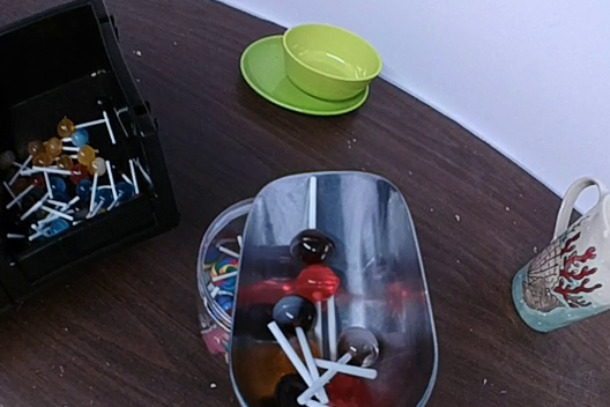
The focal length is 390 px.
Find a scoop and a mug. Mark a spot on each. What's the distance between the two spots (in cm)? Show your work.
Scoop: at (363, 212), depth ≈ 14.0 cm
Mug: at (602, 263), depth ≈ 26.3 cm
Offset across the image ≈ 20.9 cm
Depth offset = 26.3 - 14.0 = 12.3 cm
Distance = sqrt(offset across the image^2 + depth offset^2) = sqrt(20.9^2 + 12.3^2) = 24.3 cm
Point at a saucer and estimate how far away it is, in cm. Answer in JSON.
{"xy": [262, 61], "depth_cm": 41.5}
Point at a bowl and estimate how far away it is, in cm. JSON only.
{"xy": [329, 54], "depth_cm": 43.2}
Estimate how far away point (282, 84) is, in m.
0.410
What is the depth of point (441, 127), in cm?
47.0
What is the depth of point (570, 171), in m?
0.470
